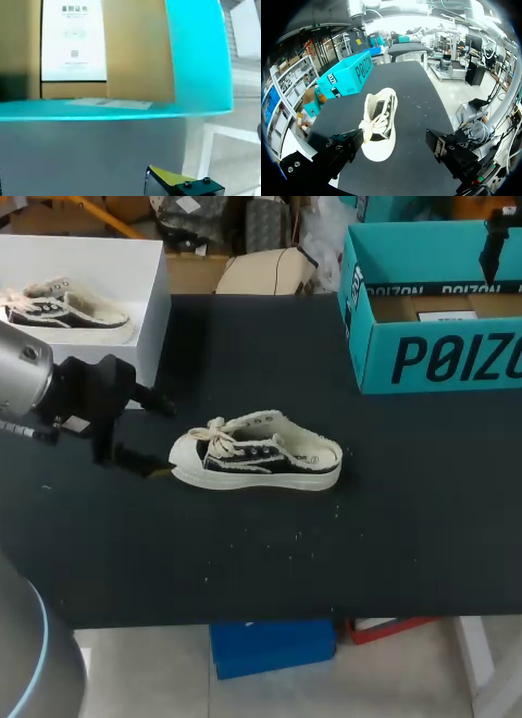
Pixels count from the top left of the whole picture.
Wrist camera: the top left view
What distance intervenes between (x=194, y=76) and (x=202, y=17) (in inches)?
3.86

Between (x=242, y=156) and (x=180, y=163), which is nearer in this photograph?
(x=180, y=163)

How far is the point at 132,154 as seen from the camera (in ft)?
1.207

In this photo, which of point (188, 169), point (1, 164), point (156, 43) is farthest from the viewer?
point (188, 169)

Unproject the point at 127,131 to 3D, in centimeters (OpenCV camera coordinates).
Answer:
(-0.5, 6.0, 36.4)

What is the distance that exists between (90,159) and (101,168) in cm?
2.8

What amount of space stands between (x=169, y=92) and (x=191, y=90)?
0.055m

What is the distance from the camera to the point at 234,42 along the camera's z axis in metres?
0.925

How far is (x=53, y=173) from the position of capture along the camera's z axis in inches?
12.80

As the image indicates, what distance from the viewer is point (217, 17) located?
26.1 cm

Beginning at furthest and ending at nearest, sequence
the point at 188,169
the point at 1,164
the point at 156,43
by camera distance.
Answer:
the point at 188,169, the point at 156,43, the point at 1,164

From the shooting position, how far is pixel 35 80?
12.46 inches

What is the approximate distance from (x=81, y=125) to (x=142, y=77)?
0.462 ft

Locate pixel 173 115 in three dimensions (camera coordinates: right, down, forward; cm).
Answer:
(5.0, 2.0, 22.6)

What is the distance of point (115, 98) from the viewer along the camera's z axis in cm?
35.8

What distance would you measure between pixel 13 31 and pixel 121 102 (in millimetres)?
232

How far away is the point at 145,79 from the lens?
1.221ft

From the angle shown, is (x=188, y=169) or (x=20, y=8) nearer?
(x=20, y=8)

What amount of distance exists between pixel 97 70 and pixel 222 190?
0.987 feet

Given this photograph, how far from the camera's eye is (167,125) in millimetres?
388

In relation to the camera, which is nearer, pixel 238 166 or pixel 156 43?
pixel 156 43

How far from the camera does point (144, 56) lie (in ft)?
1.221

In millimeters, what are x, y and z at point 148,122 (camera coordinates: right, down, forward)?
(36, 46, 378)
